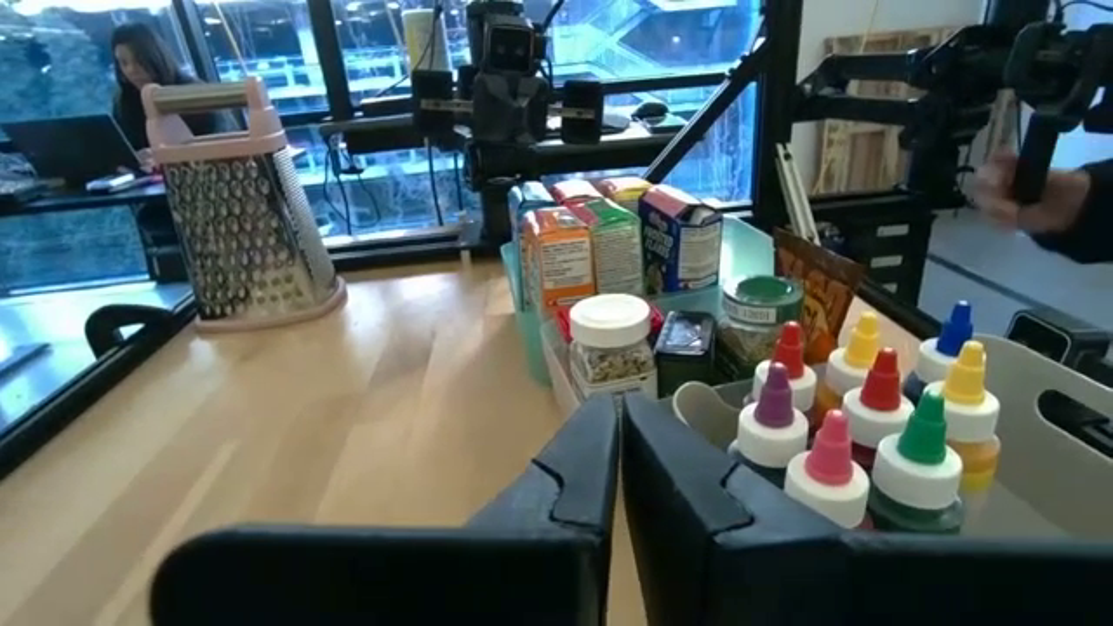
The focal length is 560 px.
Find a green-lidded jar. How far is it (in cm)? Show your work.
Location: (762, 301)
Endpoints: (752, 376), (765, 276)
Apparent size = sqrt((765 - 752)^2 + (376 - 276)^2) = 101 px
Actual size: about 6.0 cm
Depth = focal length * actual size / apparent size = 560 * 6.0 / 101 = 33.3 cm
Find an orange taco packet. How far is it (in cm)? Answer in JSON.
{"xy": [828, 275], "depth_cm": 32.7}
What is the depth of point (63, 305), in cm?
319.7
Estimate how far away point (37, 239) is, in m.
3.157
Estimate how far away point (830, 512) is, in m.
0.192
